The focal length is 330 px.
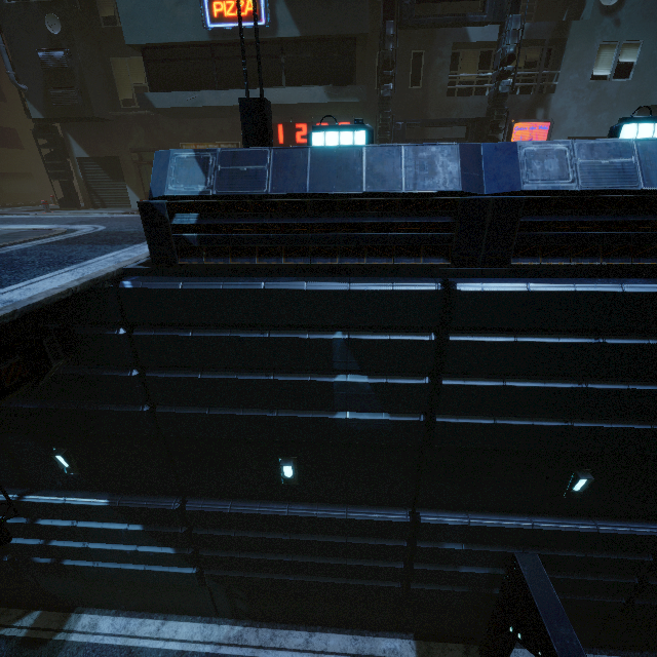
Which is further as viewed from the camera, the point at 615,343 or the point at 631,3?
the point at 631,3

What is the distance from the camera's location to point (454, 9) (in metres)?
14.6

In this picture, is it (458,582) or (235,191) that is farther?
(458,582)

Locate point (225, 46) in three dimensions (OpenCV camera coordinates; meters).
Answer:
(-3.88, -10.61, 12.37)

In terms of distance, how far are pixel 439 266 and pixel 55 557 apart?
13.6 m

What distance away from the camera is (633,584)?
8.55m

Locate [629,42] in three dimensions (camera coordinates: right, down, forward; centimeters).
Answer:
(1247, -1183, 1359)

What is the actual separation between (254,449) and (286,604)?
6.60 metres

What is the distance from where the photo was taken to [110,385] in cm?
695

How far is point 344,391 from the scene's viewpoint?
6602mm

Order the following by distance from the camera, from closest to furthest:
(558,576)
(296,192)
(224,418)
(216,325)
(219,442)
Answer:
1. (296,192)
2. (216,325)
3. (224,418)
4. (219,442)
5. (558,576)

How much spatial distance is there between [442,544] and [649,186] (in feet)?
28.7

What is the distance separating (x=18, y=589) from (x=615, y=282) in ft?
62.8

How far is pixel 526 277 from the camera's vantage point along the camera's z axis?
581 centimetres

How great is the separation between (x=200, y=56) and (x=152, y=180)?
1017 cm

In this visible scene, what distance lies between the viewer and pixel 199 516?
28.2 ft

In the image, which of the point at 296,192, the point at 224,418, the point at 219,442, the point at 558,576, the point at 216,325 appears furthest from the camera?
the point at 558,576

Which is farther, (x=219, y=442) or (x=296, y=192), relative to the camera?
(x=219, y=442)

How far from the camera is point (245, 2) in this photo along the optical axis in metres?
11.5

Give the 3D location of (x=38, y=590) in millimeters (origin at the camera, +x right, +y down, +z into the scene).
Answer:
(-9911, 8964, 11227)

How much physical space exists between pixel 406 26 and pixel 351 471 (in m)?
15.7

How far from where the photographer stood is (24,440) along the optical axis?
8.15m

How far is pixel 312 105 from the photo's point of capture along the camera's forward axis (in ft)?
43.1
